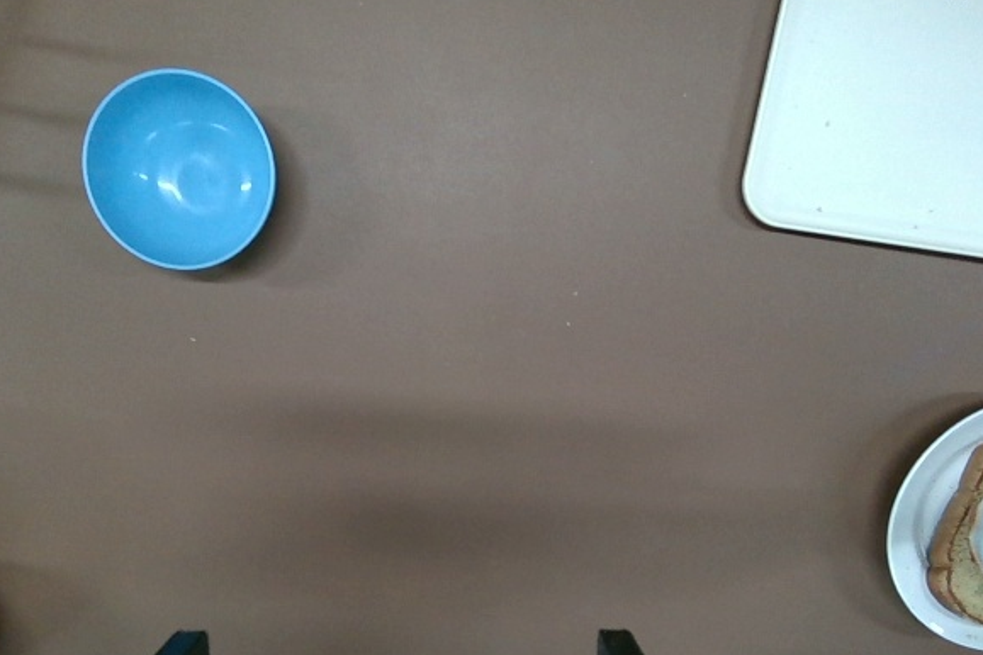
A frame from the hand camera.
How wide should I open the fingers to get around the blue bowl at pixel [179, 163]? A rough figure will do. 13 centimetres
Tell me the distance between the camera and the plate at pixel [929, 482]. A rough figure will do. 54 centimetres
What depth would a depth sensor at the camera report for the blue bowl at pixel [179, 163]? A rough figure will do. 49 centimetres
